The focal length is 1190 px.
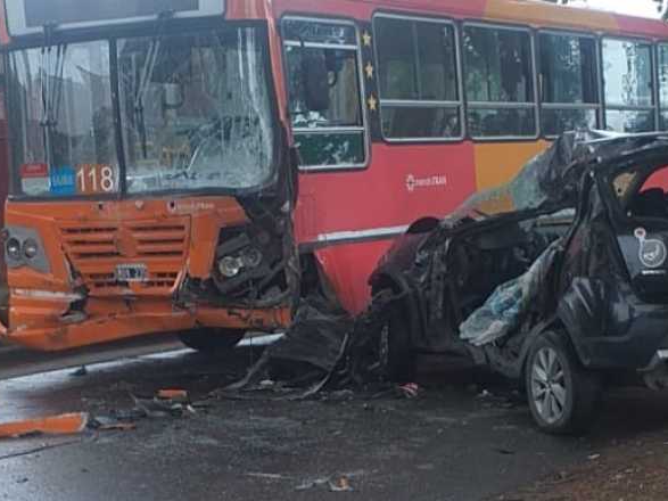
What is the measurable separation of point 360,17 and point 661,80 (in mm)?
5001

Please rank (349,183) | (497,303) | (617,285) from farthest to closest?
(349,183) > (497,303) > (617,285)

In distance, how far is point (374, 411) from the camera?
8.10 m

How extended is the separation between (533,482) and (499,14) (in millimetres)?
6207

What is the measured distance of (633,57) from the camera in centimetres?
1283

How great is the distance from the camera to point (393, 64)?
1008 cm

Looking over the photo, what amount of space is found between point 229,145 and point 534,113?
386 centimetres

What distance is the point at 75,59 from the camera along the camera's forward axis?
31.3ft

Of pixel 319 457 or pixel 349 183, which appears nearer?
pixel 319 457

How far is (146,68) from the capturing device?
9238 mm

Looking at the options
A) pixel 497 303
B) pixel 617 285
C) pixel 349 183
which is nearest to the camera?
pixel 617 285

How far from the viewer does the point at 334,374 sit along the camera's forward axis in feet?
28.9

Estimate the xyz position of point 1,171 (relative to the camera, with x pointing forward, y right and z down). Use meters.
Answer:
(15.85, -4.37, -1.04)

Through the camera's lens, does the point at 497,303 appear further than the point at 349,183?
No

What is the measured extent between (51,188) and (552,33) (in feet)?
16.9

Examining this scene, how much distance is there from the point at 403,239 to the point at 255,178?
1296 mm

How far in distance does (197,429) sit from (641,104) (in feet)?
24.2

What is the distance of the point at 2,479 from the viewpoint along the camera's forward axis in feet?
21.4

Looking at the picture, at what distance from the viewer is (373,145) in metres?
9.85

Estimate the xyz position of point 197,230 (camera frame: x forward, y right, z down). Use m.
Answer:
(8.88, -1.01, -0.15)

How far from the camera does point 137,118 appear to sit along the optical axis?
932 cm

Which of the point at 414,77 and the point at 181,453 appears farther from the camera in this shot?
the point at 414,77

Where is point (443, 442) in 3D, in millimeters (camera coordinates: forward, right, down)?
(7135, 655, 1150)
